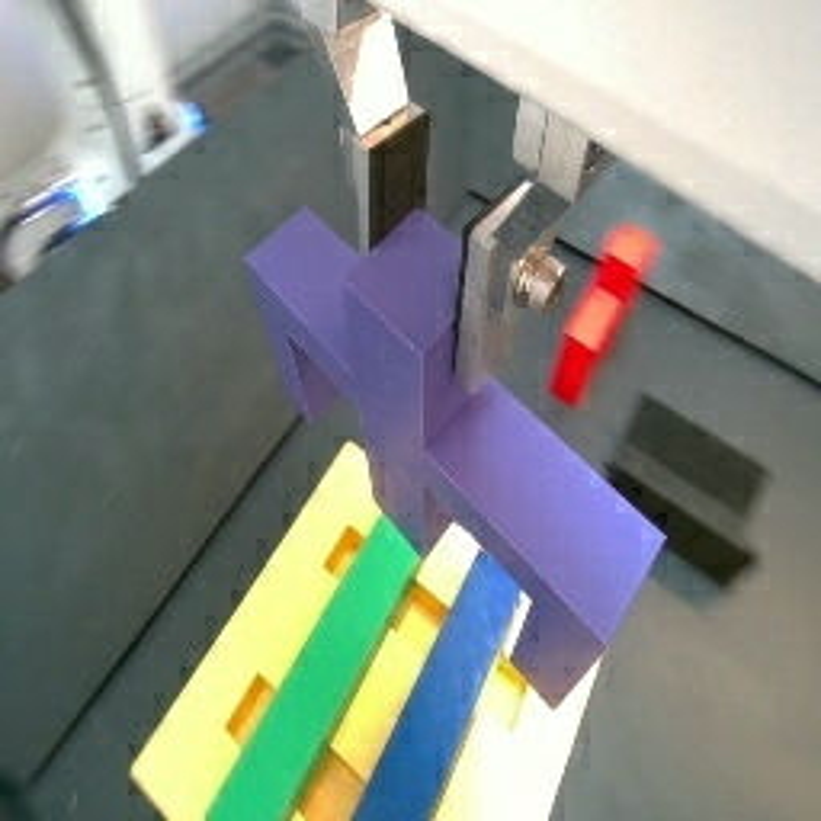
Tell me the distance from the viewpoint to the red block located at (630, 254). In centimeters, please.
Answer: 47
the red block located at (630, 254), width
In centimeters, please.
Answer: 4
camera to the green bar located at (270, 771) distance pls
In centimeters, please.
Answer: 29
